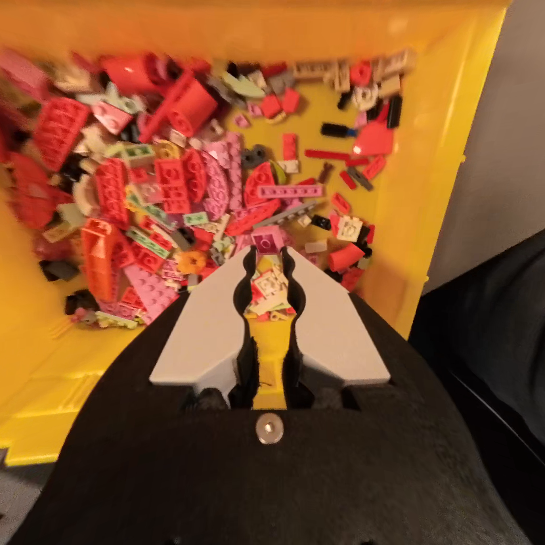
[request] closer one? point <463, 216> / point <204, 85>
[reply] Point <204, 85>
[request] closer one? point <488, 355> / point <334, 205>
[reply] Point <334, 205>
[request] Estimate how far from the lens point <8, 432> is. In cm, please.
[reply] 13.5 centimetres
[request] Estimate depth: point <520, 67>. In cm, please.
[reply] 15.0 centimetres
